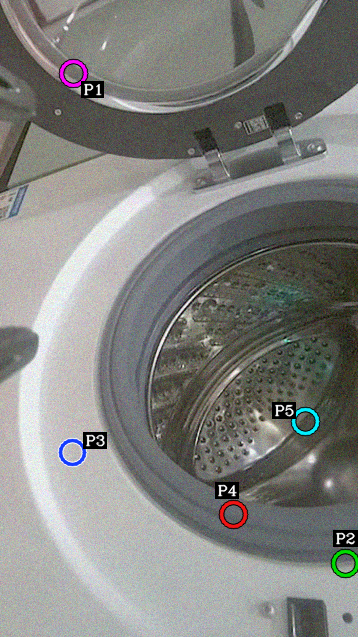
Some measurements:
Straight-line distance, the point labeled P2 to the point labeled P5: 0.345 meters.
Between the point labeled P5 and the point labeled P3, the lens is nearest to the point labeled P3.
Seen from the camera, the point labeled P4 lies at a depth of 0.408 meters.
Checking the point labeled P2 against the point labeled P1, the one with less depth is the point labeled P2.
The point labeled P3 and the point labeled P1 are 0.358 meters apart.
